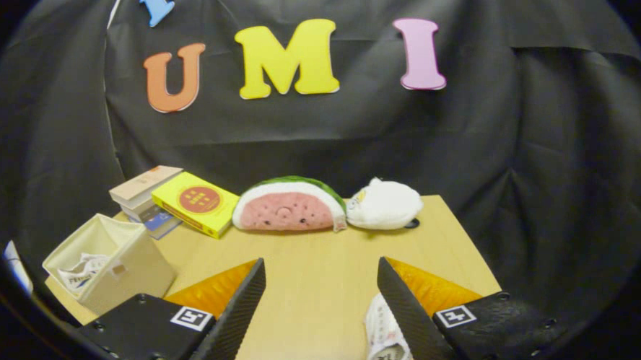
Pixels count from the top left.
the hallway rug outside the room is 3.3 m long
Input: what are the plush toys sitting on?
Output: a light wooden table
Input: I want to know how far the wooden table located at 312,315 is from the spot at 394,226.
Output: about 309 mm
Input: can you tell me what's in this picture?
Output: a two-fingered gripper reaches toward a light wooden table with a watermelon-slice plush, a white plush, some boxes and a beige bin, in front of a black backdrop with colorful letters on it.
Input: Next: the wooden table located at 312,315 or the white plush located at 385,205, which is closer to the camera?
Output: the wooden table
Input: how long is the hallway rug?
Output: 3.3 m
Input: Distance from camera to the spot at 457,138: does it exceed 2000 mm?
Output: no
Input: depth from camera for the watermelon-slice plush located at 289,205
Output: about 564 mm
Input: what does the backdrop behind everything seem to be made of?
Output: black fabric
